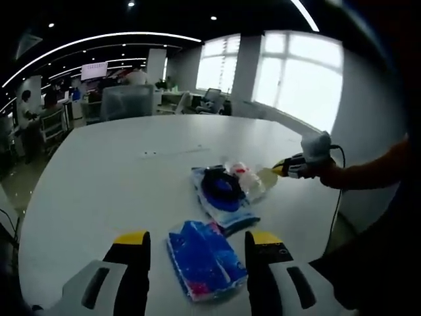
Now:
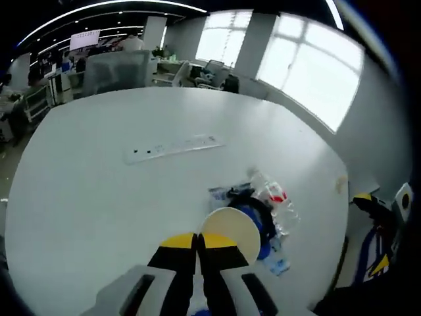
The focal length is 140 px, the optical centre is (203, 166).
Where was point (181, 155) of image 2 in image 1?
[176, 154]
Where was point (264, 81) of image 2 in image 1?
[258, 102]
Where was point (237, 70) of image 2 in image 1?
[234, 96]
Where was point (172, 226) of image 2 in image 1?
[165, 188]
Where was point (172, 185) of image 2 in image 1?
[168, 169]
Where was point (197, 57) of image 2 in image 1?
[197, 87]
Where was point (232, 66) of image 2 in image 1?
[229, 92]
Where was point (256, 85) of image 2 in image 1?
[251, 107]
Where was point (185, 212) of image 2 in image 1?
[175, 181]
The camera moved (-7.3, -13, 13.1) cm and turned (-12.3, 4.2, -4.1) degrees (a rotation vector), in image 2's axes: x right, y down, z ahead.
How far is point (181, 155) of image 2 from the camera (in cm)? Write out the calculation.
In image 1: (176, 154)
Lens distortion: small
Without the rotation = (176, 154) rotated by (12.3, -4.2, 4.1) degrees = (166, 120)
Disparity in y = 120 - 155 = -35 px
Pixels from centre = 120 - 166 = -46 px
Depth = (focal length · move down - pixels from centre · move ahead) / disparity = (140 · (-13) - (-46) · 13.1) / (-35) = (-1820 - (-602.6)) / (-35) = -1217.4 / (-35) = 34.8 cm
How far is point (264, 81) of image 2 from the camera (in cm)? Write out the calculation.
In image 1: (258, 102)
Lens distortion: too large to triangulate
Depth by eye ≈ 205.4 cm
